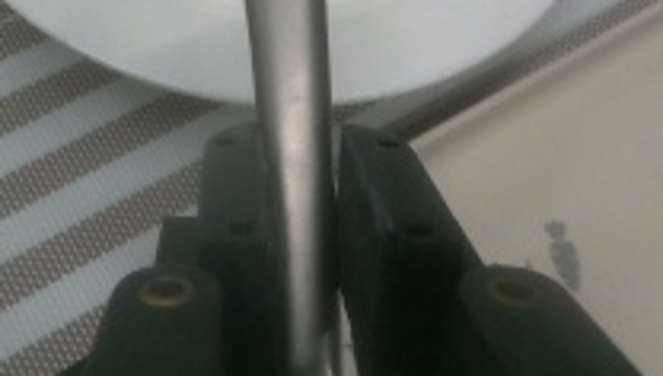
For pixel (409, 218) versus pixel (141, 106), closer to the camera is pixel (409, 218).
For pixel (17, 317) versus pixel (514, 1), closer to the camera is pixel (17, 317).
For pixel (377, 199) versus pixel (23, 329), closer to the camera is pixel (377, 199).
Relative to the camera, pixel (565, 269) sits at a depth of 8.2 inches.
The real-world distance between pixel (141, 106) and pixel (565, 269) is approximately 5.1 inches.
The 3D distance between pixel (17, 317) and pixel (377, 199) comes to 5.0 inches.
